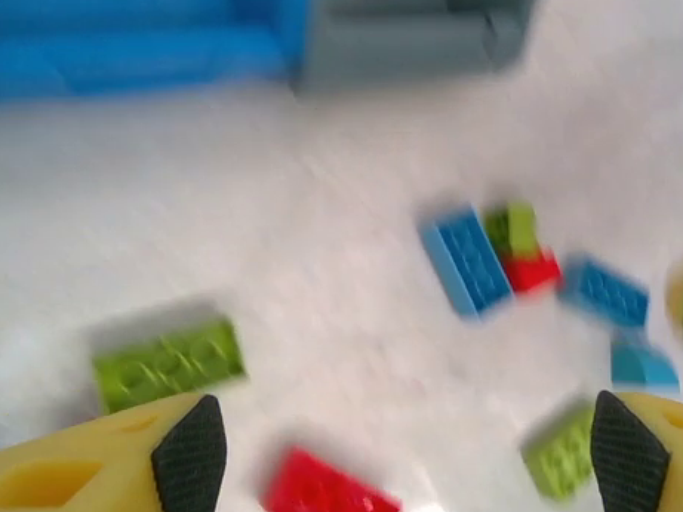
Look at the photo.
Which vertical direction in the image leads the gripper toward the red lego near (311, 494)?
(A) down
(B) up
(A) down

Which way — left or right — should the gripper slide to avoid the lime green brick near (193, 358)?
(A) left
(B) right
(B) right

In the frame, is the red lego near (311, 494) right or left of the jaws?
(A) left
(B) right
(A) left

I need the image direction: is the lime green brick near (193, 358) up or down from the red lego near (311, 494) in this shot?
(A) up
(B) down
(A) up

